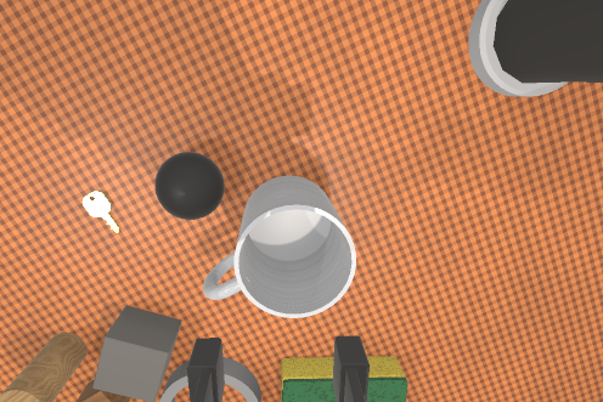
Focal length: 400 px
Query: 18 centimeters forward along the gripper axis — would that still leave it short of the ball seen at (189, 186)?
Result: no
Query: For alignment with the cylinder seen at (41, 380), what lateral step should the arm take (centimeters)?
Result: 18.5 centimeters to the left
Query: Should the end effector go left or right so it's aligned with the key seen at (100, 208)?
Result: left
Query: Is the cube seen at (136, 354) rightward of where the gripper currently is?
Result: no
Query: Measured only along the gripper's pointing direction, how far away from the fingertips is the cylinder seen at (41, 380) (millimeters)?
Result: around 119 millimeters
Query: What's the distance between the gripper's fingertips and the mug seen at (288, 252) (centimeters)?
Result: around 18.5 centimeters
